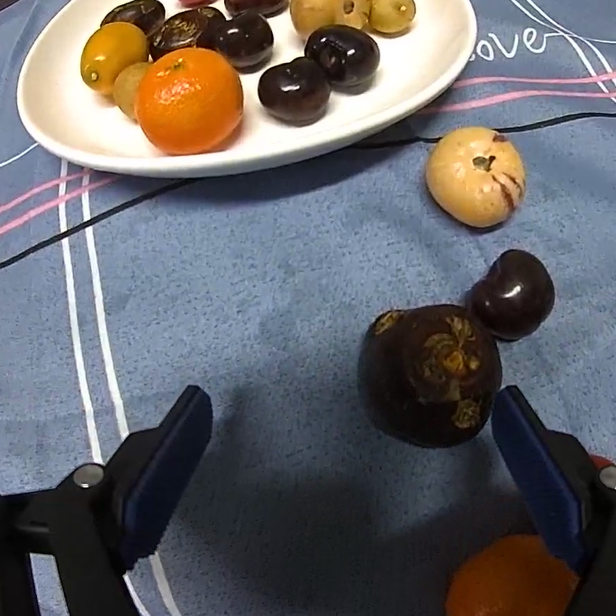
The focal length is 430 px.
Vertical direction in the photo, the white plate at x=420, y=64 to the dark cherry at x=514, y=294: down.
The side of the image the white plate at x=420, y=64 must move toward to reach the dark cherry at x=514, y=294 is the right.
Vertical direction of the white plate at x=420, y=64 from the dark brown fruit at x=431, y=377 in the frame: up
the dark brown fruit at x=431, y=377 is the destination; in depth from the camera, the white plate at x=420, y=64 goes closer
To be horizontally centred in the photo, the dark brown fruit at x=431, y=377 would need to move left.
